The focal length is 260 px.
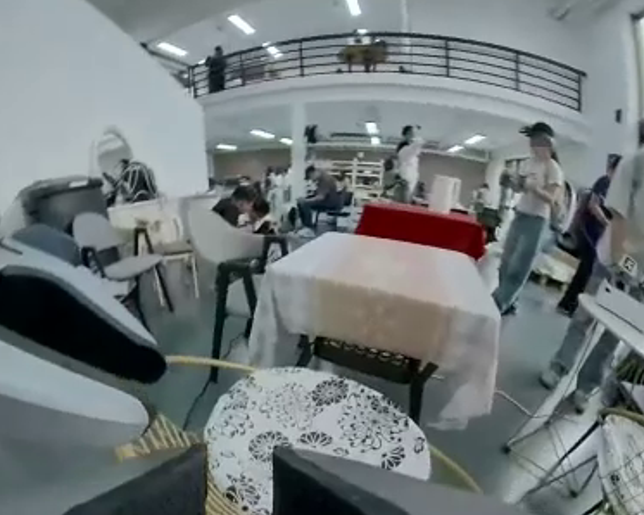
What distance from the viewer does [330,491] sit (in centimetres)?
6.4

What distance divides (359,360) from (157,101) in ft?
12.151

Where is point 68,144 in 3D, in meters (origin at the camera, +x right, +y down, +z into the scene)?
(-2.143, -1.205, 1.629)

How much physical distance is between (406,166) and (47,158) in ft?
12.592

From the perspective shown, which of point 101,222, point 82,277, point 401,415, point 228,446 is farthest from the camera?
point 101,222

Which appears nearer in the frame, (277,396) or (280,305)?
(277,396)

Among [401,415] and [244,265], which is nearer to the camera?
[401,415]

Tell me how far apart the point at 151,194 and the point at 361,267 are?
2.450 meters

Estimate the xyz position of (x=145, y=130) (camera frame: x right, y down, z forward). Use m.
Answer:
(-1.953, -1.650, 2.605)

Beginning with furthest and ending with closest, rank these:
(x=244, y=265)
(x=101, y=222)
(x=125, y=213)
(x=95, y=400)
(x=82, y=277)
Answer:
1. (x=125, y=213)
2. (x=101, y=222)
3. (x=244, y=265)
4. (x=82, y=277)
5. (x=95, y=400)

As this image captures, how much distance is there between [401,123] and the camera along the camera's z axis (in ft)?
16.553

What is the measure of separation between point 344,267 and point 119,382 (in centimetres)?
76.9

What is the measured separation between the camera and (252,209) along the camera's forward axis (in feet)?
7.525

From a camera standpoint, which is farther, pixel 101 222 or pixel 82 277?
pixel 101 222

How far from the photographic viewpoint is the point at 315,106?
15.853ft

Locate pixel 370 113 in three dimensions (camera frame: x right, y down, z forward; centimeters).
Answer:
(97.4, -264.2, 487.5)

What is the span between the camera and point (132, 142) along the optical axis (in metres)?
2.409

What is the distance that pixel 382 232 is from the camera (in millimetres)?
1756

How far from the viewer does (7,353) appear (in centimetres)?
3.9

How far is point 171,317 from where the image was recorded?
5.786ft

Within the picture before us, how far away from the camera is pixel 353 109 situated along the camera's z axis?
4853 mm

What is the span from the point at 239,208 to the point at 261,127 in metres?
4.369

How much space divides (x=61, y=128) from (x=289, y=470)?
2.950 metres
